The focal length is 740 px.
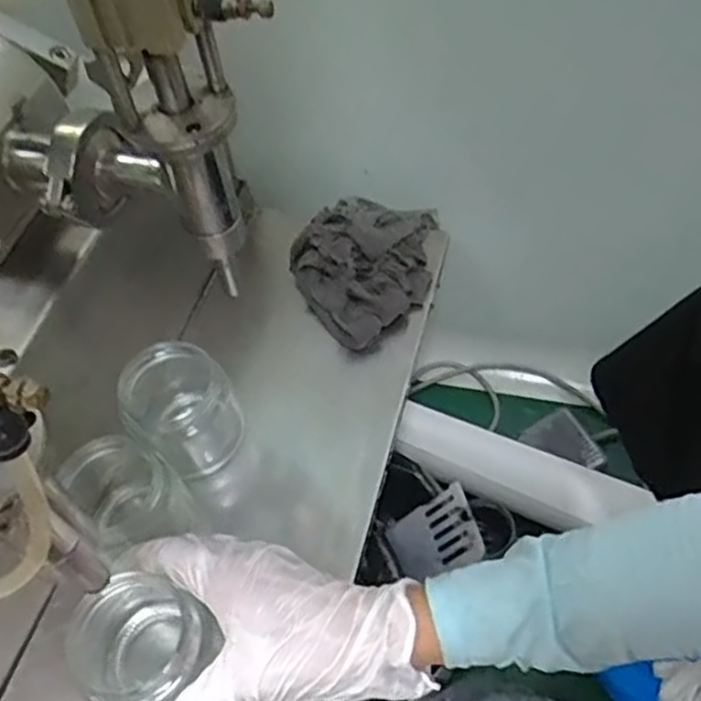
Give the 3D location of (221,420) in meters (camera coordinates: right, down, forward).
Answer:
(-0.086, 0.046, 0.488)

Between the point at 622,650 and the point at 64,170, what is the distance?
328 millimetres

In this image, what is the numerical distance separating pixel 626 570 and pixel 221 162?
0.254 meters

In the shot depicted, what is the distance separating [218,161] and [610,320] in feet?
1.738

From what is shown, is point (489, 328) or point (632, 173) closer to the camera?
point (632, 173)

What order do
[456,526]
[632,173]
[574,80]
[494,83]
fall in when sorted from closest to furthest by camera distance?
[574,80]
[494,83]
[632,173]
[456,526]

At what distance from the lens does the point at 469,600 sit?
0.327m

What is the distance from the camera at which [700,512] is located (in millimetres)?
324

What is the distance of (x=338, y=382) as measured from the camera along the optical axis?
0.649m

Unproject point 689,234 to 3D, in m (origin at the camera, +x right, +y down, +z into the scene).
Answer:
(0.281, -0.096, 0.611)

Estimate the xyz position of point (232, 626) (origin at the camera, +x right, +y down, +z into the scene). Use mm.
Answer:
(-55, 129, 344)

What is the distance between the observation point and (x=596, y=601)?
316mm

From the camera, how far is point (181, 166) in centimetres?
31.9

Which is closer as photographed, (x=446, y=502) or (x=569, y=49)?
(x=569, y=49)

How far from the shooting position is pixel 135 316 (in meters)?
0.480

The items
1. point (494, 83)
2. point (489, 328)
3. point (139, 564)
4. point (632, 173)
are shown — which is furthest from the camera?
point (489, 328)

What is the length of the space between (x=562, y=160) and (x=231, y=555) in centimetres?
39.4

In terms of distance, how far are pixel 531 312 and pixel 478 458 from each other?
0.172m

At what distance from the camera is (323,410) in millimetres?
663

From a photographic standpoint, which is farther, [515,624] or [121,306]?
[121,306]

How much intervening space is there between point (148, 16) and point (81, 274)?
198 mm

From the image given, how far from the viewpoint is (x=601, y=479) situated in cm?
69.1

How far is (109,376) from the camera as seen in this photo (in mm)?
477
